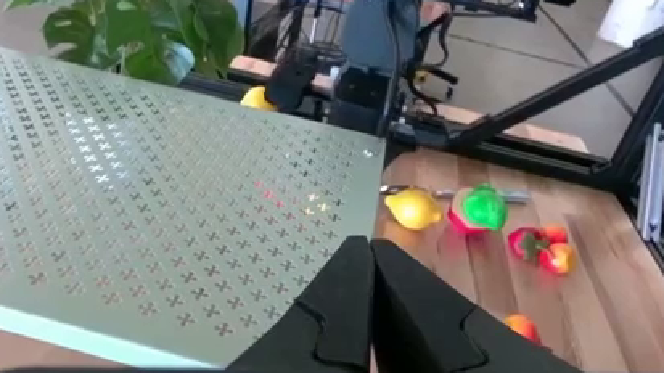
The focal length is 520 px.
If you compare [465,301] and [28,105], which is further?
[28,105]

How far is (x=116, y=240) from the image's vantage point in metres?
0.239

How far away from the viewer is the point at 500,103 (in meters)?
3.048

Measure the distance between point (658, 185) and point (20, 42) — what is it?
3016 millimetres

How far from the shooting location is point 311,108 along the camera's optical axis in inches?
21.22

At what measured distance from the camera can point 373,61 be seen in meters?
0.464

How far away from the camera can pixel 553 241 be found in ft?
1.812

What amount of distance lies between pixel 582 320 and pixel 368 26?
337mm

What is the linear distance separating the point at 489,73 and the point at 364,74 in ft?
10.721

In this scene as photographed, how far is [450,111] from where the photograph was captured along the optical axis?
0.851 meters

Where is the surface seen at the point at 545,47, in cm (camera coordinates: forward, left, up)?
(412.4, -168.5, 109.9)

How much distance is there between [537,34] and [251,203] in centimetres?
455.5

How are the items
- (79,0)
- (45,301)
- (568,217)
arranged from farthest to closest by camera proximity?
(568,217)
(79,0)
(45,301)

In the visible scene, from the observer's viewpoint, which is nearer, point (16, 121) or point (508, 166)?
point (16, 121)

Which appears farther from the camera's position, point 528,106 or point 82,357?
point 528,106

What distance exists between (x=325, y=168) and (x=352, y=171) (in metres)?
0.018

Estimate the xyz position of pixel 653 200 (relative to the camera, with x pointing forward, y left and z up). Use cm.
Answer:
(64.8, -39.6, -1.7)

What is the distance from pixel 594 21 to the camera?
14.971 feet

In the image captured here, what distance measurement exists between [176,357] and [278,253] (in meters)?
0.075

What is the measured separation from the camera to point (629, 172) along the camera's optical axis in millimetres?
712

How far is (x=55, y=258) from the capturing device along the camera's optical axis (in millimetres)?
221

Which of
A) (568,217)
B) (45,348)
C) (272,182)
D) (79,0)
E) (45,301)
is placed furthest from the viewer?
(568,217)

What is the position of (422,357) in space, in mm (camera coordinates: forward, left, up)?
(68, -12, -22)
